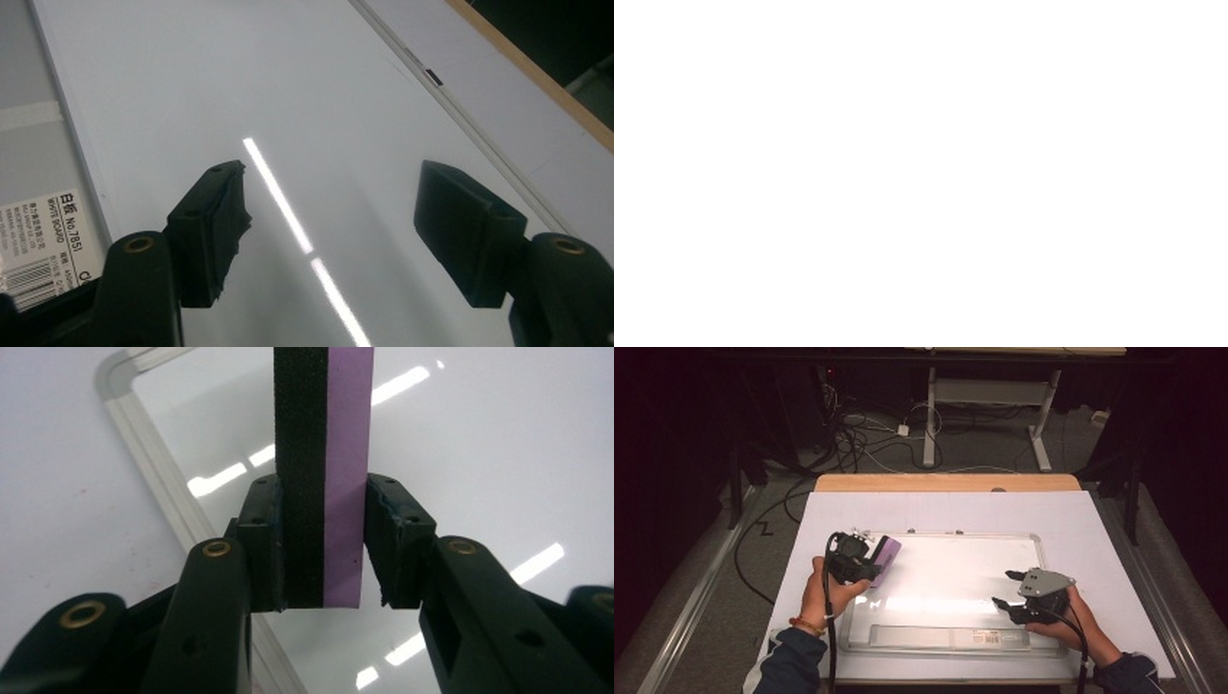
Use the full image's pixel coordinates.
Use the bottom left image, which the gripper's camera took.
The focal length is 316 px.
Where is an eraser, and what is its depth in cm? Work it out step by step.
Position in the image: (322, 470)
Edge pixels: (280, 477), (365, 477)
Span in pixels = 365 − 280 = 85 px
Actual span ≈ 2.8 cm
Distance = focal length × actual span / span in pixels = 316 × 2.8 / 85 = 10.4 cm
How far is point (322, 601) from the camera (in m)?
0.117
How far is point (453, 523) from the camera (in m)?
0.170
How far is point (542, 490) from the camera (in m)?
0.176
